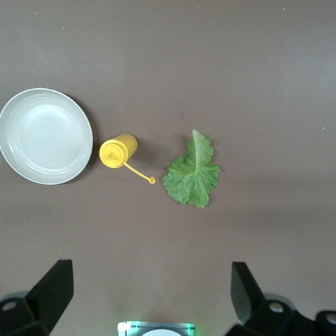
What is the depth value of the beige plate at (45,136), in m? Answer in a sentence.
The camera sees the beige plate at (45,136) at a depth of 0.573 metres.
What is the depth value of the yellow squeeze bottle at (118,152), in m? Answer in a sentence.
The camera sees the yellow squeeze bottle at (118,152) at a depth of 0.432 metres.
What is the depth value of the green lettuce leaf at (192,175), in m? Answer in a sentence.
The camera sees the green lettuce leaf at (192,175) at a depth of 0.574 metres.
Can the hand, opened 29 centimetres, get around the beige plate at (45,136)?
Yes.
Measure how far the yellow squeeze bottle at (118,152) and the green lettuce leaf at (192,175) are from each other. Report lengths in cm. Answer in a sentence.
In the real scene, the yellow squeeze bottle at (118,152) and the green lettuce leaf at (192,175) are separated by 19.4 centimetres, point to point.
